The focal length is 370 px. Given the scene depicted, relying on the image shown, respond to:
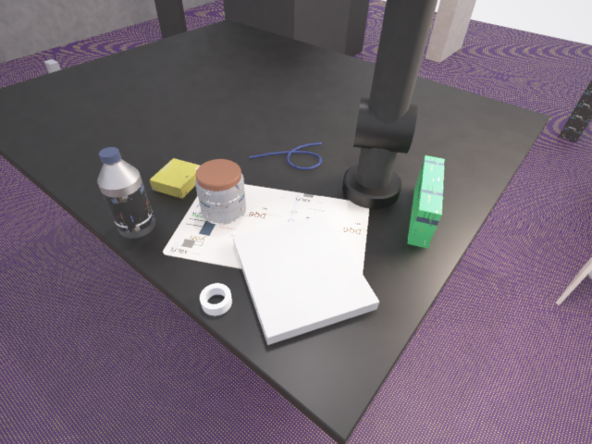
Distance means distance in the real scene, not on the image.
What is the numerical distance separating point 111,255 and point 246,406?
2.906ft

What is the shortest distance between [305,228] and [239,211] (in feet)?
0.438

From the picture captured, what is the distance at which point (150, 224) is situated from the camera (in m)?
0.702

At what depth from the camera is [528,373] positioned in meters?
1.270

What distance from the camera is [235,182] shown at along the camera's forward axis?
0.671 metres

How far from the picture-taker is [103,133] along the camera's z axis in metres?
0.955

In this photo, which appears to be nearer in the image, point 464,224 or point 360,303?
point 360,303

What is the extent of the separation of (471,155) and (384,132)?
0.383 meters

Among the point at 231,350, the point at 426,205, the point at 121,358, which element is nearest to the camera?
the point at 231,350

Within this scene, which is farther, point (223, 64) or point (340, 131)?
point (223, 64)

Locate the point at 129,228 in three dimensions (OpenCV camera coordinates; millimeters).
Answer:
(-305, 11, 677)

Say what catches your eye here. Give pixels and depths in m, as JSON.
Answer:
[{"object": "jar", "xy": [220, 191], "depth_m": 0.665}, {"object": "box", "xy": [426, 203], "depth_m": 0.653}, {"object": "bottle", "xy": [125, 195], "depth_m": 0.629}]

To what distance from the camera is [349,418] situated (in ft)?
1.570

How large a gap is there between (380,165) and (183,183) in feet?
1.319

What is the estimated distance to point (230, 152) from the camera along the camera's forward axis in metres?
0.908

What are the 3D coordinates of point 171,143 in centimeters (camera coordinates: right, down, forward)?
(-31.1, -19.6, 92.8)

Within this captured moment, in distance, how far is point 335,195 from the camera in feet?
2.620

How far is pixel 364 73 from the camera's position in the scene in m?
1.268
